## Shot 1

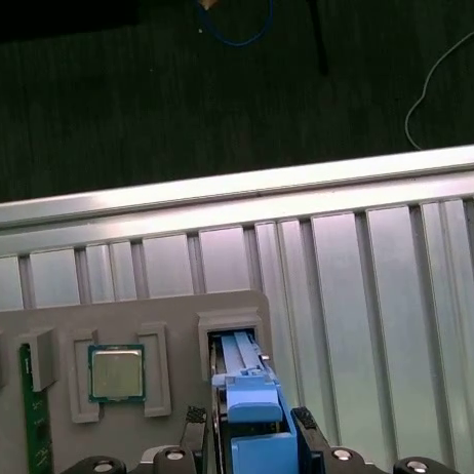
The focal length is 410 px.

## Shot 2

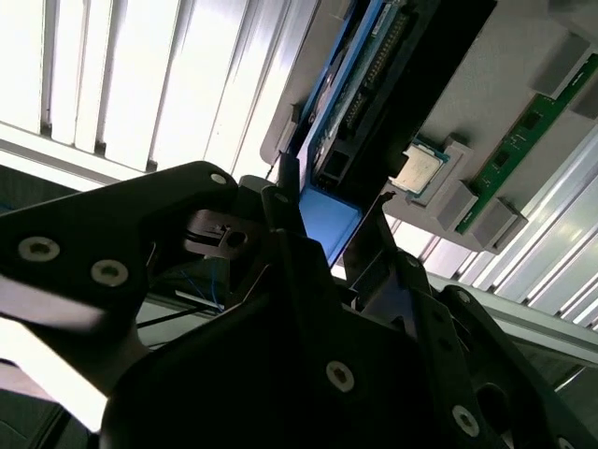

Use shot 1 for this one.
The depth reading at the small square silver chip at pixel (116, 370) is 10.2 in.
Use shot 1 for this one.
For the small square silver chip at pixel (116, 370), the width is 1.4 in.
